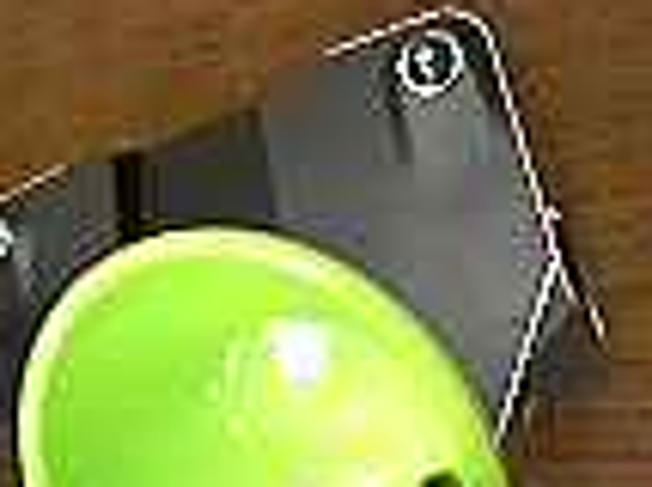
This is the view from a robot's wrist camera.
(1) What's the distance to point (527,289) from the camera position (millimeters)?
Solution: Approximately 408 mm
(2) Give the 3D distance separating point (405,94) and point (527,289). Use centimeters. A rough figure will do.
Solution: Approximately 20 cm
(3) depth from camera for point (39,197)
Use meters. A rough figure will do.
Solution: Approximately 0.68 m
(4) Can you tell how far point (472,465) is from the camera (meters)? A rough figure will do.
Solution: Approximately 0.13 m
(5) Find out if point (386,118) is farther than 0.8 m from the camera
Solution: Nope
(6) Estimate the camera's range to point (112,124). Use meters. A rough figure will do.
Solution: Approximately 0.99 m
